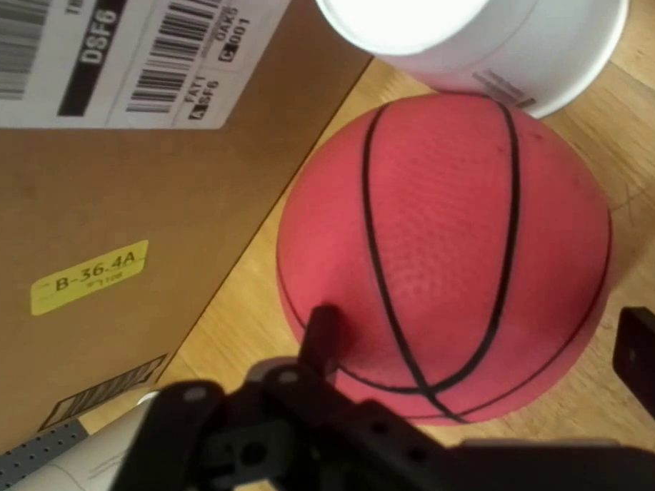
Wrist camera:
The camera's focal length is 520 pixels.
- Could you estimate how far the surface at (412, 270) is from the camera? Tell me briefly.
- I'd say 14.3cm.
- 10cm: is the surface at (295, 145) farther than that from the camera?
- yes
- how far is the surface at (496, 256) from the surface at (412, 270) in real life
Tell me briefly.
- Somewhere around 2.3cm.
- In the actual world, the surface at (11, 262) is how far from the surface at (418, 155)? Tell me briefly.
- About 14.1cm apart.
